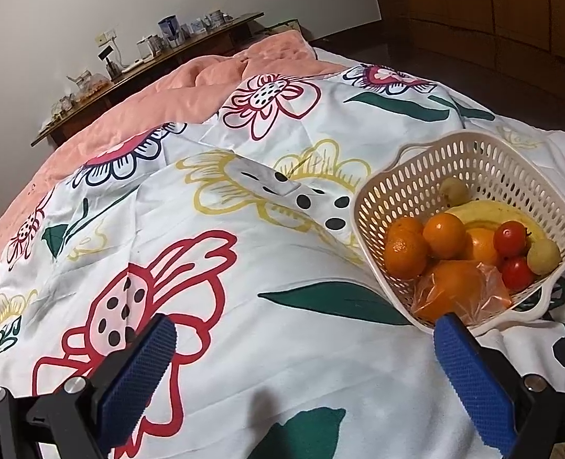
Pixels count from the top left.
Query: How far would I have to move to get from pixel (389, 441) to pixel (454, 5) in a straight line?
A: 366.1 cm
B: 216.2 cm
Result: B
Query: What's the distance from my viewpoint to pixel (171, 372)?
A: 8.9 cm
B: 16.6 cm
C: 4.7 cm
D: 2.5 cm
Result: B
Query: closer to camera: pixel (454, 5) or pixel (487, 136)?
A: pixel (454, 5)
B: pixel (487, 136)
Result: B
